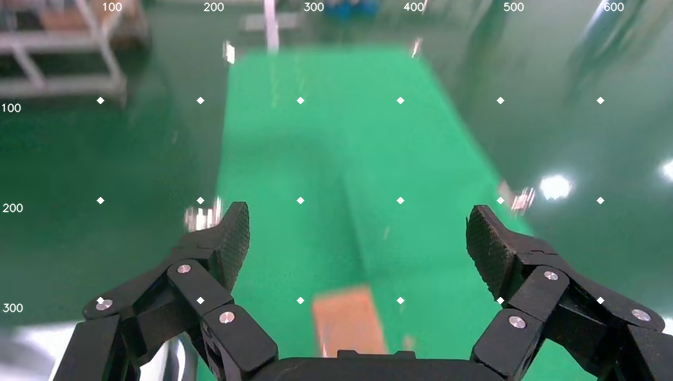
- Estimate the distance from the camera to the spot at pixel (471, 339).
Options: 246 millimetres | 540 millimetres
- 540 millimetres
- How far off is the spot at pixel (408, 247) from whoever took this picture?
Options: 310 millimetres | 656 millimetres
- 656 millimetres
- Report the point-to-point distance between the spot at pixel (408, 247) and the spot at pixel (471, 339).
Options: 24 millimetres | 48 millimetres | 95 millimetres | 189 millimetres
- 189 millimetres
